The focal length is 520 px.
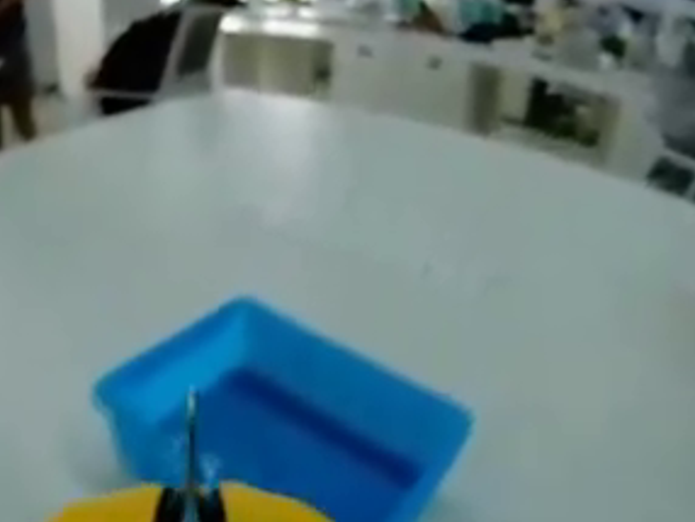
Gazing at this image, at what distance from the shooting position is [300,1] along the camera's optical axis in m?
4.737

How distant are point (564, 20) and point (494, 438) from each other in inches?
206.61

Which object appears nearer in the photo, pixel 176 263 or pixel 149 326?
pixel 149 326

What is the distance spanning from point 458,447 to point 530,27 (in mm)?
5233

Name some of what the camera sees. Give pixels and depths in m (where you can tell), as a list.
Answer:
- tweezers (190, 457)
- container (302, 428): 0.303 m

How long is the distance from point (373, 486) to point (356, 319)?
6.41 inches

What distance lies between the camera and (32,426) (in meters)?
0.264

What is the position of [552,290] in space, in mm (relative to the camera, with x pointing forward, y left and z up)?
(493, -210, -30)

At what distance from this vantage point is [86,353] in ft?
1.087

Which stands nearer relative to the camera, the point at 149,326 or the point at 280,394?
the point at 280,394

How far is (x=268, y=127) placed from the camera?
0.865 metres

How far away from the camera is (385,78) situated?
249.2cm

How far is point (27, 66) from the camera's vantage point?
80.58 inches

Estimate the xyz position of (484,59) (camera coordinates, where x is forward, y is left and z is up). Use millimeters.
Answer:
(2366, -730, 953)

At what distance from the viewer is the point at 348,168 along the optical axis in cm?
71.6

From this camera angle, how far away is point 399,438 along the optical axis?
289 millimetres

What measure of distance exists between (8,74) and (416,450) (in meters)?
2.487

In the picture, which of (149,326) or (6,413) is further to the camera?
(149,326)
